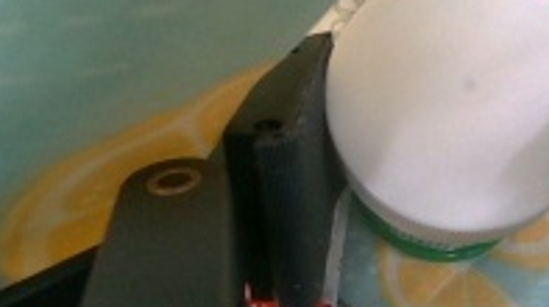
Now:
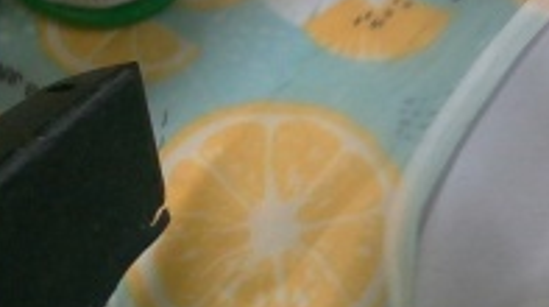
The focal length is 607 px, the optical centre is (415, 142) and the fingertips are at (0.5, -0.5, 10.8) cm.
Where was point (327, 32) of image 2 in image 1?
out of view
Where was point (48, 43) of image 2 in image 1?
[387, 283]
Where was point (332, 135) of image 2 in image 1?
out of view
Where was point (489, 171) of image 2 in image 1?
out of view
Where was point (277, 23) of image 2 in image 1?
out of view
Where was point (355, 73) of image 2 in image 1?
out of view
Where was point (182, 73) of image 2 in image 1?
out of view
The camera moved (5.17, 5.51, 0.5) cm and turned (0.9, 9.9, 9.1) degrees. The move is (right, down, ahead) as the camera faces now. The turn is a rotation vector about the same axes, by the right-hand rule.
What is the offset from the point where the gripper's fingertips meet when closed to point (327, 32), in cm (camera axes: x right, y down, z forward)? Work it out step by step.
In image 1: out of view, so can't triangulate
Estimated depth ≈ 13.2 cm
Right of the camera = (x - centre x) * depth / focal length = (327 - 415) * 13.2 / 607 = -1.9 cm
Down from the camera = (y - centre y) * depth / focal length = (32 - 142) * 13.2 / 607 = -2.4 cm
From the fingertips = (right, down, depth) - fingertips = (-1.9, -2.4, 13.2) - (0.5, -0.5, 10.8) = (-2.4, -1.9, 2.4) cm
Between the fingers? no
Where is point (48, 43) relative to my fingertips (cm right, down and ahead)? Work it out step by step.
In image 1: (387, 283)
Lens distortion: small
Without the rotation = (387, 283) rotated by (-0.9, -9.9, -9.1) degrees = (304, 307)
Shift in y = 307 - 43 = 264 px
Pixels from centre = 307 - 142 = 165 px
Depth = (focal length * move down - pixels from centre * move ahead) / shift = (607 * 5.51 - 165 * 0.5) / 264 = (3344.57 - 82.5) / 264 = 3262.07 / 264 = 12.4 cm
Right of the camera = (x - centre x) * depth / focal length = (48 - 415) * 12.4 / 607 = -7.5 cm
Down from the camera = (y - centre y) * depth / focal length = (43 - 142) * 12.4 / 607 = -2.0 cm
From the fingertips = (right, down, depth) - fingertips = (-7.5, -2.0, 12.4) - (0.5, -0.5, 10.8) = (-8.0, -1.5, 1.6) cm
Between the fingers? no
